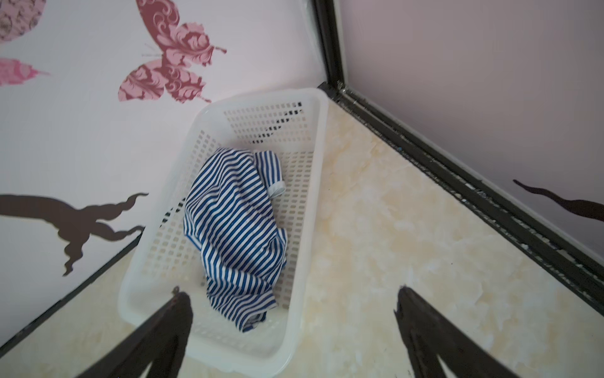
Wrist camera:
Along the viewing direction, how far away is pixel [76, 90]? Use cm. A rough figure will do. 31 cm
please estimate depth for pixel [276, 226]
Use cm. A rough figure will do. 34 cm
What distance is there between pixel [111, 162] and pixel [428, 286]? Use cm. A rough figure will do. 55 cm
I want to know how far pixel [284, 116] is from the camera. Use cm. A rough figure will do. 39 cm
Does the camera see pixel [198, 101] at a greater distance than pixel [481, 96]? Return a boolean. true
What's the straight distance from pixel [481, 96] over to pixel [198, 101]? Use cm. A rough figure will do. 46 cm
